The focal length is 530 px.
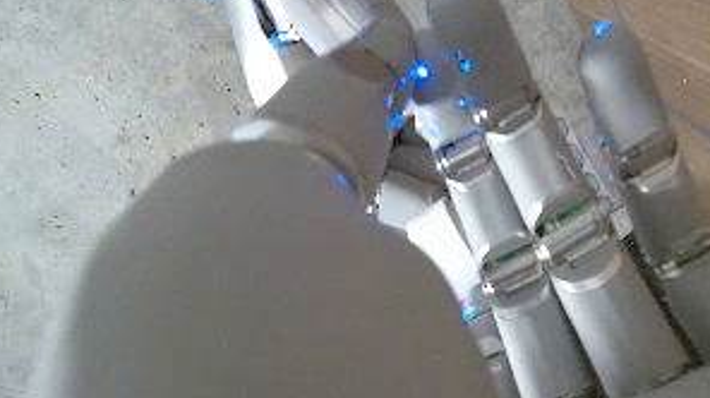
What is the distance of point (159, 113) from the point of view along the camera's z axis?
911mm

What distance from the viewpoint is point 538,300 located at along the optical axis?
111 mm

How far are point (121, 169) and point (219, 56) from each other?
0.229 m

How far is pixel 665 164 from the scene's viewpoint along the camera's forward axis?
0.111 metres

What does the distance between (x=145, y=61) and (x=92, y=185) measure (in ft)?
0.678

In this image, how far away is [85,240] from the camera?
3.264ft

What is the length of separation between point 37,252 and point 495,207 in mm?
1027

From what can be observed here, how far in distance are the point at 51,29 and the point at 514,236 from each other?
89.5 cm

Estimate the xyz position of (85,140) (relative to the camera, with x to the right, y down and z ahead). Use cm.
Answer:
(-37.9, -7.0, 93.2)

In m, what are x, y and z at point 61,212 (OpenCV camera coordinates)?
(-0.437, 0.029, 0.977)

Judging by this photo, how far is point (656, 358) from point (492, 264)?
0.136 ft

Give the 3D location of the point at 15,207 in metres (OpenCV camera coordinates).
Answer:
(-0.497, 0.023, 0.978)

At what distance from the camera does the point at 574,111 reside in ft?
2.841

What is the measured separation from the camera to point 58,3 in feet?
2.846

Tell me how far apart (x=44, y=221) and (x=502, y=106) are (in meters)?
1.000

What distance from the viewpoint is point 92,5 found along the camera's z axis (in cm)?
86.4

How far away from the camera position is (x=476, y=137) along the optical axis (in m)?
0.127

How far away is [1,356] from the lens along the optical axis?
1.083 metres
